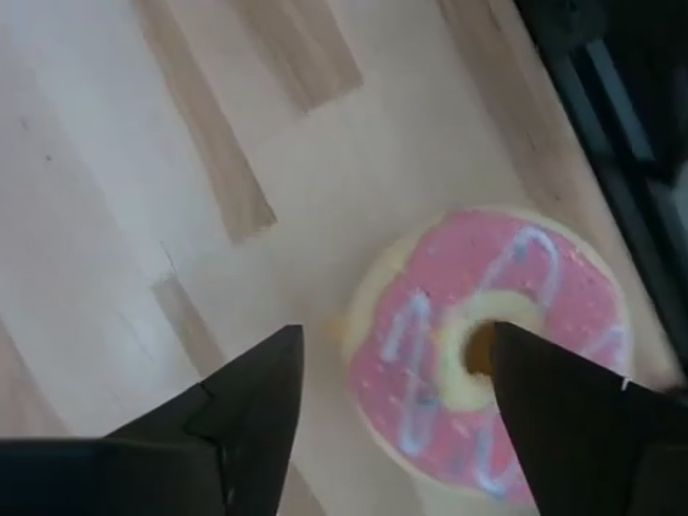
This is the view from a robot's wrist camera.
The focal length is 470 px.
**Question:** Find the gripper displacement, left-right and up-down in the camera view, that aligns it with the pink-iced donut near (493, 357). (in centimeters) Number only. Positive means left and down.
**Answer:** [-2.0, 0.0]

